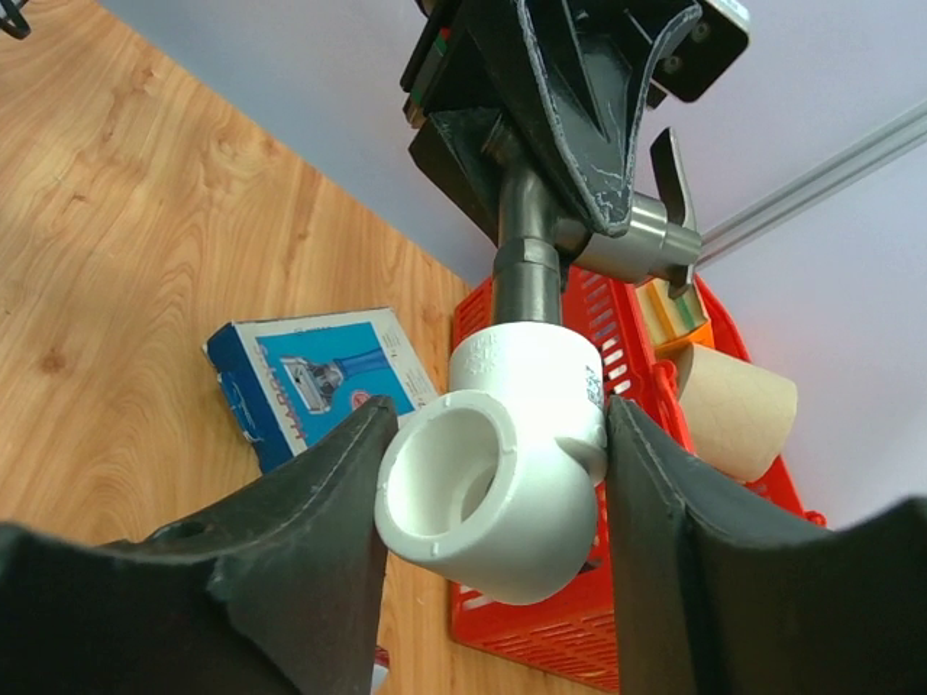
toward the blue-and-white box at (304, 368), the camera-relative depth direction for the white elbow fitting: farther
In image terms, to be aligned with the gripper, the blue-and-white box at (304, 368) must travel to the right.
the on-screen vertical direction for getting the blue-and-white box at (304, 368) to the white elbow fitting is down
